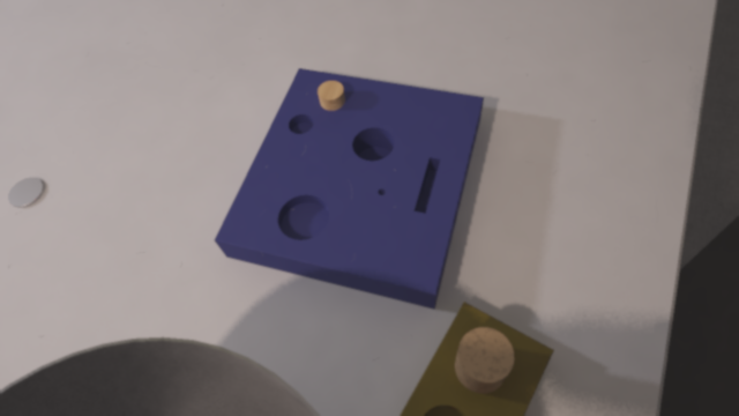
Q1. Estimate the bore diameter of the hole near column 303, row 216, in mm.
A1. 28mm

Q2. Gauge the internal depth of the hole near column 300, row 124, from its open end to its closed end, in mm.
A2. 8mm

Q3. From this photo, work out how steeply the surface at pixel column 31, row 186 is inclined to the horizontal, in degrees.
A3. 0 degrees

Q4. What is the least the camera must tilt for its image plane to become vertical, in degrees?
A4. 59 degrees

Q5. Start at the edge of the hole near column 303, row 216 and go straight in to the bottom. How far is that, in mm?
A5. 8mm

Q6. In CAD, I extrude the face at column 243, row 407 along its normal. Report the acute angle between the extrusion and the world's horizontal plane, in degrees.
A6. 8 degrees

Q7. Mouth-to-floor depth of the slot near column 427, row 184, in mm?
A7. 12mm

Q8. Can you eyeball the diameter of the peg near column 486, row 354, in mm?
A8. 23mm

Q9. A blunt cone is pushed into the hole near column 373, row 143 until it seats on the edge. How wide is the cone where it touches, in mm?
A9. 24mm

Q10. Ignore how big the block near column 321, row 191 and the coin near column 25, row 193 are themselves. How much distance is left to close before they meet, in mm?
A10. 134mm

